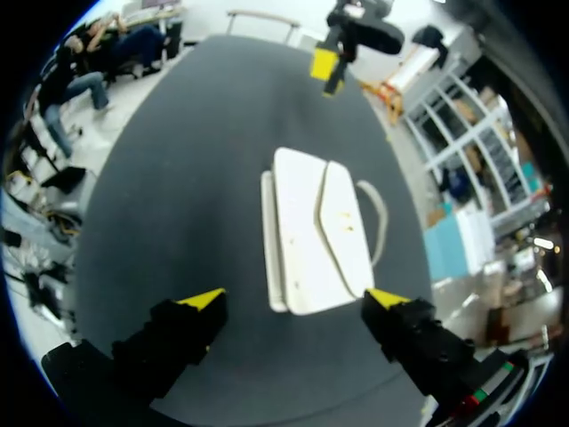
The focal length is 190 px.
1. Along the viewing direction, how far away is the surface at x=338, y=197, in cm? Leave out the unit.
25.0
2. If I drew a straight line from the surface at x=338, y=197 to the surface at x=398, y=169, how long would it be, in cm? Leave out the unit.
34.3
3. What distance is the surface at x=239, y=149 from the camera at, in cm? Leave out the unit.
28.7
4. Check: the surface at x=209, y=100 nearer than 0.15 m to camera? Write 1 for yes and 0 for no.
0
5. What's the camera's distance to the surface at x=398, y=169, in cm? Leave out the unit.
46.8
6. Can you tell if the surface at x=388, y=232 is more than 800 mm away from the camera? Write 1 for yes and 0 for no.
0
